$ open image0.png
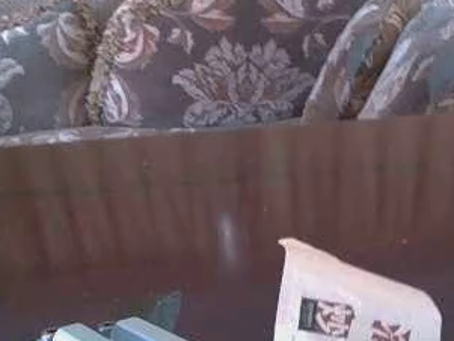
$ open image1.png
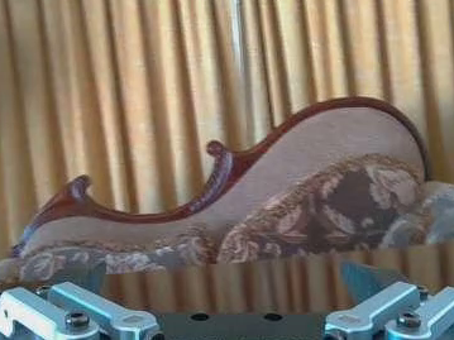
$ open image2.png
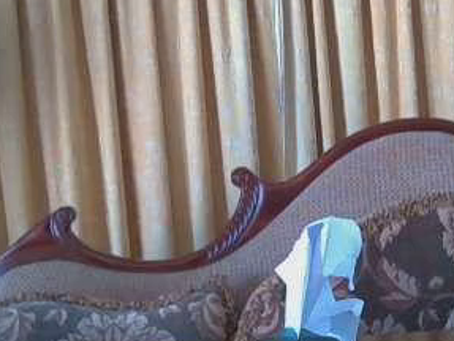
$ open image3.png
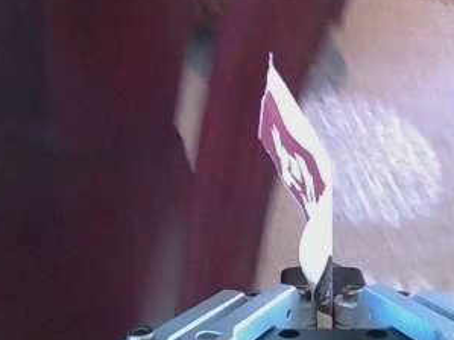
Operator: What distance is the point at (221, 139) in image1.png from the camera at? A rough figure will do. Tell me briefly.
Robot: Roughly 2.5m.
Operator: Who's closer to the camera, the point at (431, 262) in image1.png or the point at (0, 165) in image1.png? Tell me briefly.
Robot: That's the point at (431, 262) in image1.png.
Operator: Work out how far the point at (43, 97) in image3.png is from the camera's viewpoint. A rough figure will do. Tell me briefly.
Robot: Close to 0.8m.
